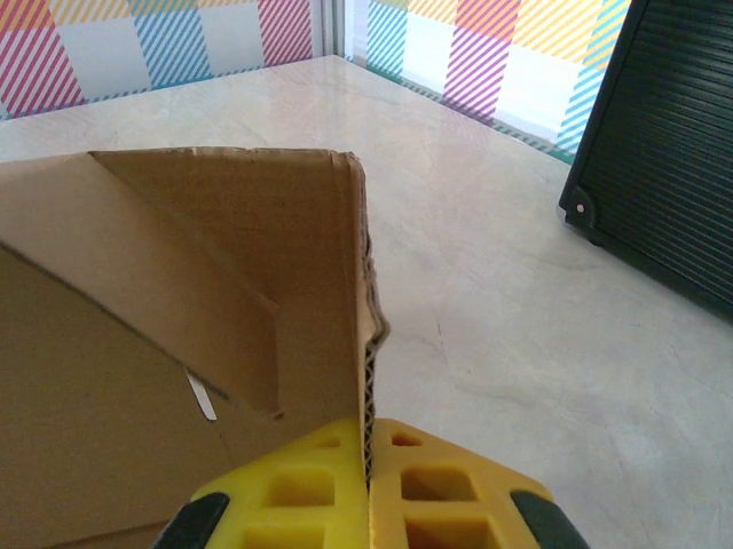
**Question:** Checking: how far is the paper box @ 229,286 from my camera right now?
A) 11 centimetres
B) 4 centimetres
C) 7 centimetres
D) 17 centimetres
**Answer:** A

**Question:** What is the distance between the camera and the surface at 371,329?
A) 7 centimetres
B) 4 centimetres
C) 2 centimetres
D) 3 centimetres
**Answer:** A

**Question:** What's the straight distance from the surface at 527,60 over to the paper box @ 229,286?
A) 48 centimetres
B) 26 centimetres
**Answer:** A

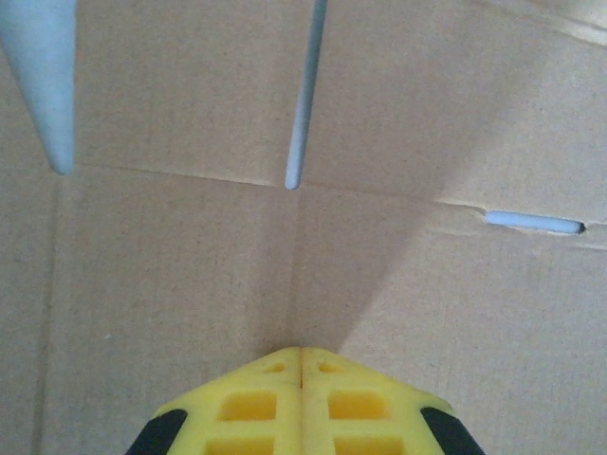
**Question:** Checking: how far is the surface at 266,121 from my camera right now?
A) 8 centimetres
B) 12 centimetres
C) 17 centimetres
D) 6 centimetres
**Answer:** A

**Question:** What is the distance between the camera and the surface at 142,220?
A) 8 centimetres
B) 18 centimetres
C) 12 centimetres
D) 5 centimetres
**Answer:** A

**Question:** What's the straight distance from the surface at 197,289 over to the surface at 193,169?
A) 5 centimetres
B) 3 centimetres
**Answer:** B

